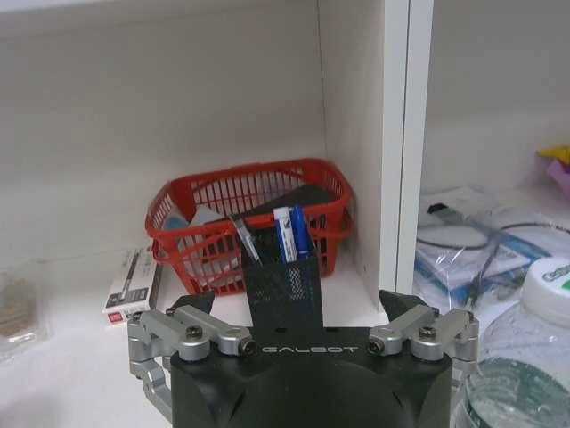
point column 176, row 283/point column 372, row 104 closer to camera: point column 372, row 104
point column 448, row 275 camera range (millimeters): 381
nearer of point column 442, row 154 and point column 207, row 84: point column 207, row 84
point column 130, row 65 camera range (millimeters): 464
